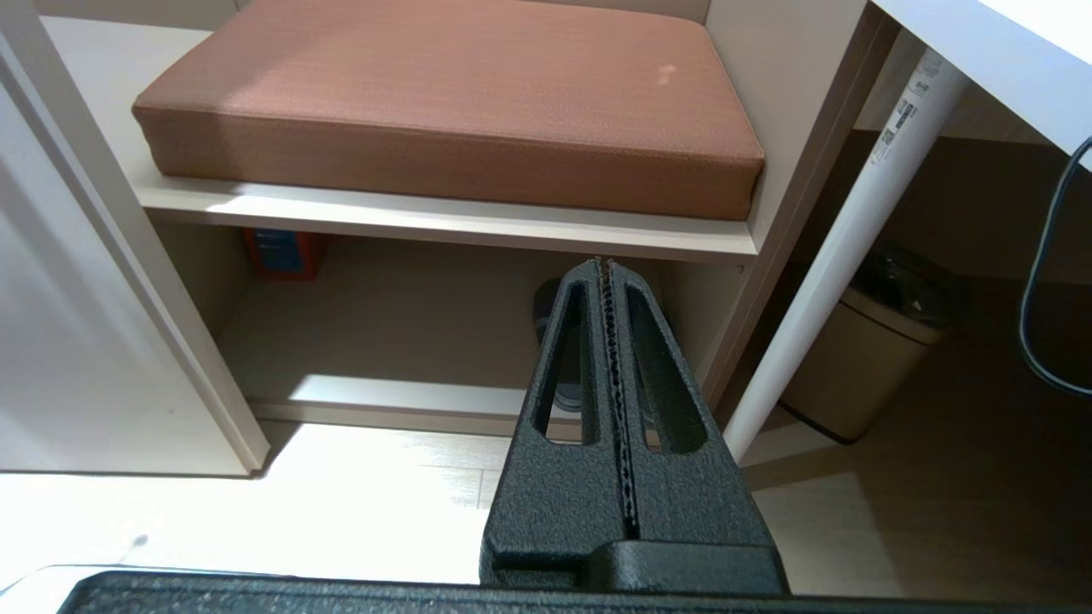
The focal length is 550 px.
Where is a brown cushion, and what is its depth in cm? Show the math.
Pixel: (461, 99)
Edge pixels: (164, 73), (747, 119)
Span in pixels = sqrt((747 - 164)**2 + (119 - 73)**2) = 585 px
Real span ~ 65.0 cm
Depth = focal length * real span / span in pixels = 550 * 65.0 / 585 = 61.1 cm
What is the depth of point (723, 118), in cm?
62.7
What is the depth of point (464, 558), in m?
0.760
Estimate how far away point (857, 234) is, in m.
0.488
